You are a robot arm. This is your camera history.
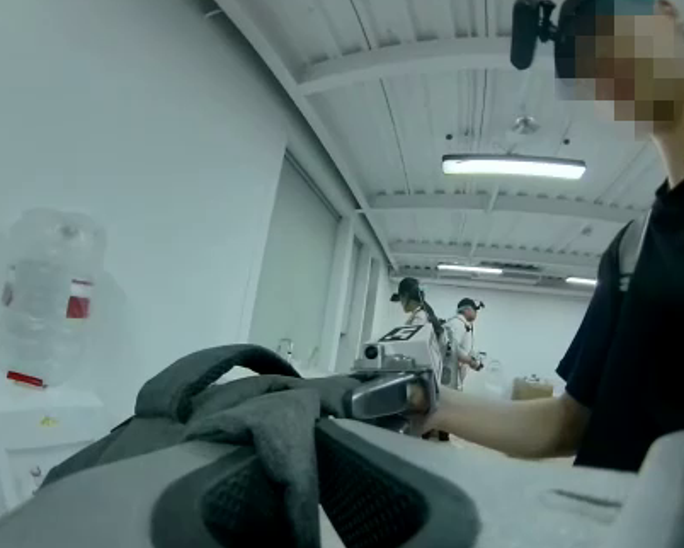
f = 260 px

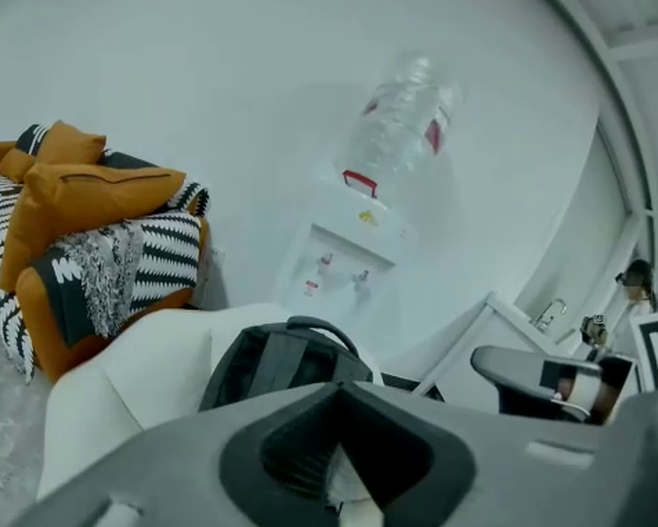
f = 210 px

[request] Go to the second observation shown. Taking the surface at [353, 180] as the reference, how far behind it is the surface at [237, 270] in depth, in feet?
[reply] 1.1 feet.
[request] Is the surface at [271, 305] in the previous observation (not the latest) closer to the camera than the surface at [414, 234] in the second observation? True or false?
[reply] False.
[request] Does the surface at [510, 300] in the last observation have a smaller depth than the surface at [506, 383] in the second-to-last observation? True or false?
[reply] True.
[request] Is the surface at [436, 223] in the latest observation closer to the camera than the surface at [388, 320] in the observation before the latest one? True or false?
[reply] True.
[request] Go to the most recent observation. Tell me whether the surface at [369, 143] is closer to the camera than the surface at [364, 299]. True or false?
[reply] True.
